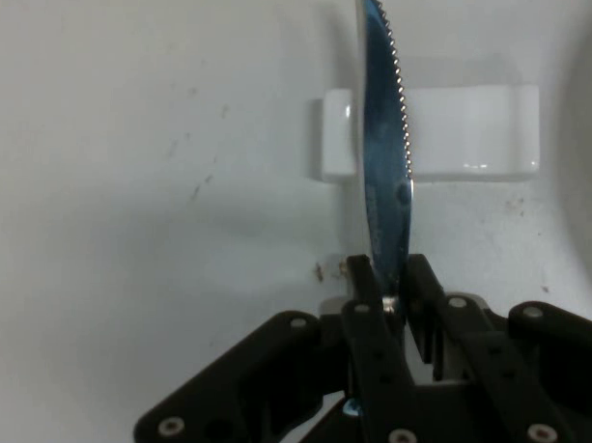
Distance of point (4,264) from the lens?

233 mm

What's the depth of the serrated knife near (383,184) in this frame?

184 mm

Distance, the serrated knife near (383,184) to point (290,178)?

48 mm

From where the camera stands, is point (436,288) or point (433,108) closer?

Point (436,288)

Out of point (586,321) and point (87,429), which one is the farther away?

Point (87,429)

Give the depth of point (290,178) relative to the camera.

221 mm

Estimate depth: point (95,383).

226 mm

